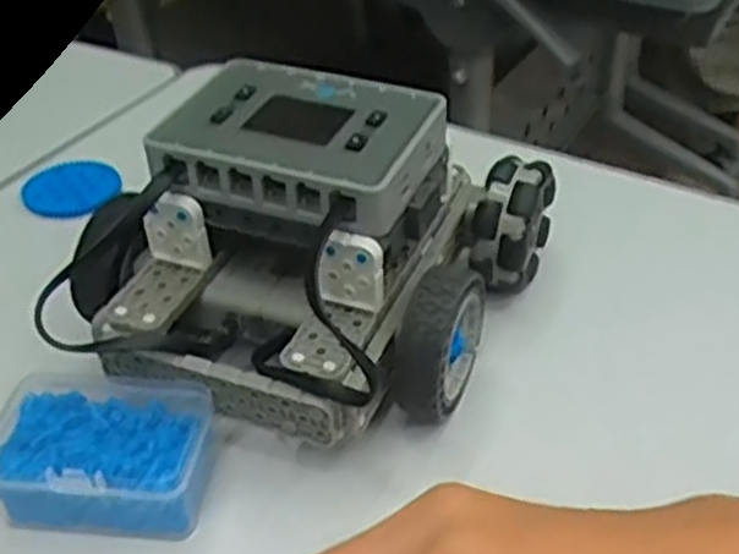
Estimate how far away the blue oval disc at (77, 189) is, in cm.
50.4
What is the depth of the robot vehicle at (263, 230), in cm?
38.6
